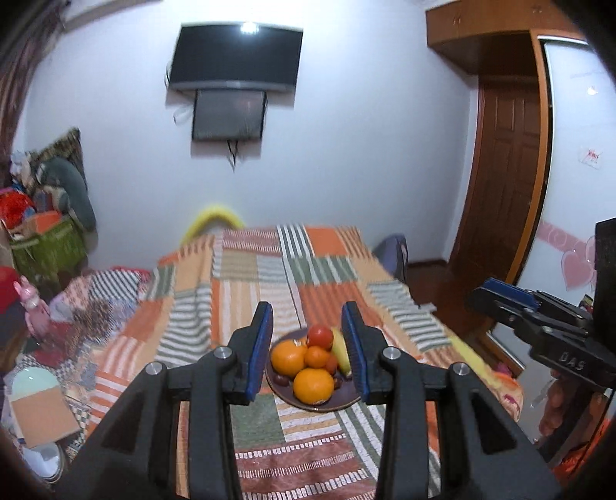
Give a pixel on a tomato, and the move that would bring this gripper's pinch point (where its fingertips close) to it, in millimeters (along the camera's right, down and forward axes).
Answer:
(320, 337), offset (22, 118, 258)

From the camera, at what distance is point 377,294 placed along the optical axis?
63.7 cm

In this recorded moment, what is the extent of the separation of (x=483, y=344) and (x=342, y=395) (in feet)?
4.412

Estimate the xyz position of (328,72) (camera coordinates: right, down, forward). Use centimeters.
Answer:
(12.8, -110.2, 117.9)

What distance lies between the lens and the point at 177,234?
4.311 ft

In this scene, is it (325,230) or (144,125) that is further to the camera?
(144,125)

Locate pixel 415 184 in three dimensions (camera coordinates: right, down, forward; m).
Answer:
(0.866, -0.518, 1.729)

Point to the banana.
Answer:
(341, 352)

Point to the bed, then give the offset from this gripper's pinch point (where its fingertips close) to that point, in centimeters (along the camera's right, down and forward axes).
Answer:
(239,285), offset (-17.0, 5.6, 43.2)

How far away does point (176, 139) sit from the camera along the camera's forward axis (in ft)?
3.561

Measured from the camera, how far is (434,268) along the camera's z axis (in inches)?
85.70

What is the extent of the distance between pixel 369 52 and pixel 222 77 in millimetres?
1004

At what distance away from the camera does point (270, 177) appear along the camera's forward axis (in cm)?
137.0

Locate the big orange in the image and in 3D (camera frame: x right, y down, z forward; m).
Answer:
(313, 385), at (0.007, 0.205, 0.311)

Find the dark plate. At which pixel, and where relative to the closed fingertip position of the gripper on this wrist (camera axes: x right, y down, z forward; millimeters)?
(349, 398), offset (65, 207, 191)

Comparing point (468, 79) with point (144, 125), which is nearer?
point (144, 125)

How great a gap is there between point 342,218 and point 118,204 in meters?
1.512

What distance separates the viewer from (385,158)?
154.9 cm

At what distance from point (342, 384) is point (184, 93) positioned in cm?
147.9

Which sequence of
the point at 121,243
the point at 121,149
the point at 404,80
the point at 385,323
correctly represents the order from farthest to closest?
the point at 404,80 > the point at 121,243 > the point at 121,149 > the point at 385,323

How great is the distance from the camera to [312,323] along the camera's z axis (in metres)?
0.505

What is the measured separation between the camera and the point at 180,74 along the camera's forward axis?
871 mm
